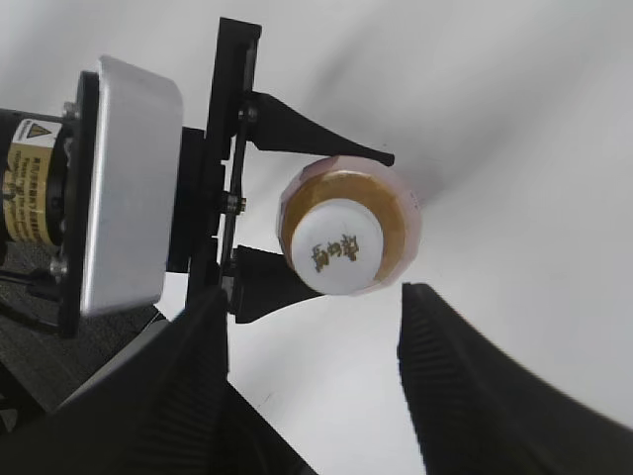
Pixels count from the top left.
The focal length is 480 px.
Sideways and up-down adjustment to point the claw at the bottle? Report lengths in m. right: 0.013 metres and up: 0.002 metres
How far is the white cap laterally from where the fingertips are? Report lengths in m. right: 0.009 metres
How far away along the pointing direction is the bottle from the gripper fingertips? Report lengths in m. 0.058 metres
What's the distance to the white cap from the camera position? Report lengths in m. 0.172 metres
